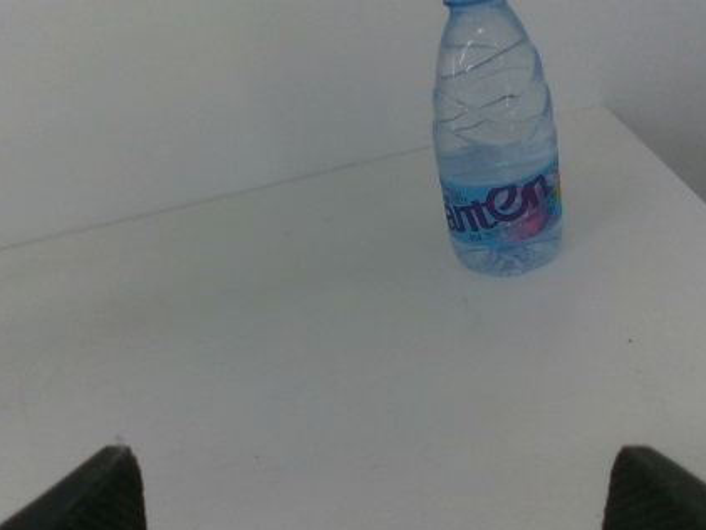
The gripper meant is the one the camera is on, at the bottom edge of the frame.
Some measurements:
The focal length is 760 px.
- the bottle horizontal side vs hand: Right
- the bottle approach depth from fingertips: 299 millimetres
